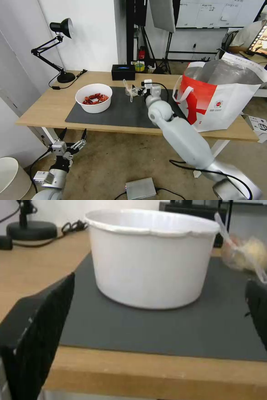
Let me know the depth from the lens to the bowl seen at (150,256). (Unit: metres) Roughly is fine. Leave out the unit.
0.30

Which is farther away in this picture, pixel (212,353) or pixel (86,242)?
pixel (86,242)

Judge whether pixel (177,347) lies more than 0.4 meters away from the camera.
no

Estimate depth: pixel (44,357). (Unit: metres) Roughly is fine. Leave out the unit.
0.10

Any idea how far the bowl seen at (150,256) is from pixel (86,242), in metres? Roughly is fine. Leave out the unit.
0.42

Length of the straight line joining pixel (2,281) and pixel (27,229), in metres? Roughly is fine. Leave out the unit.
0.29

